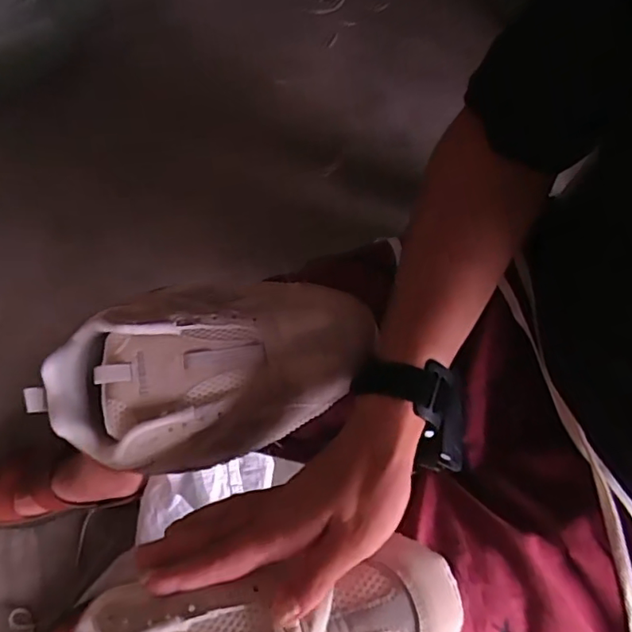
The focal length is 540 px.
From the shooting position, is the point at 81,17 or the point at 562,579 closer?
the point at 562,579

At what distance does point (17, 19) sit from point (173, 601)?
0.974m

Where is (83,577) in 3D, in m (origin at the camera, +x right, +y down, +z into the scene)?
(-0.338, 0.373, 0.792)

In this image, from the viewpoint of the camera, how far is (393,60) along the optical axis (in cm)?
121.7

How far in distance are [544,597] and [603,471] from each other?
0.091 m

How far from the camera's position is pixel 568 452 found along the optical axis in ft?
1.315

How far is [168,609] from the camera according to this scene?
0.319 meters

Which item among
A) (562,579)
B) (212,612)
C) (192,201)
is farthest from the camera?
(192,201)

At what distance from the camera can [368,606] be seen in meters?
0.323

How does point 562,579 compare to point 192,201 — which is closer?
point 562,579

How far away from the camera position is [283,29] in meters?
1.170

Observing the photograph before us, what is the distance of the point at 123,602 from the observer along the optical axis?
331 mm

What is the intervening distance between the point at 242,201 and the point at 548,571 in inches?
30.55

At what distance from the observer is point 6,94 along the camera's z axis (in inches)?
37.49

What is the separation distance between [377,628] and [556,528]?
146mm

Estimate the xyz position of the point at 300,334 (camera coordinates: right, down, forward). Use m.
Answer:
(-0.013, 0.012, 0.409)

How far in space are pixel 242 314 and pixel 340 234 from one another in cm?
59.6

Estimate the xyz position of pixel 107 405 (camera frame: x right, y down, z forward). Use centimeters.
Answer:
(-14.4, 6.0, 36.8)

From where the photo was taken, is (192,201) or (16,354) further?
(192,201)

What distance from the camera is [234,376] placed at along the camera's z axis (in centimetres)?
39.0

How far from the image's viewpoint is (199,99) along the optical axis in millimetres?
1100

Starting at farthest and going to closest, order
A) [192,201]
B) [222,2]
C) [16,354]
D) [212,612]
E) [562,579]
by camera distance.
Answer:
[222,2], [192,201], [16,354], [562,579], [212,612]

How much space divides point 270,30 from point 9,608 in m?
1.181
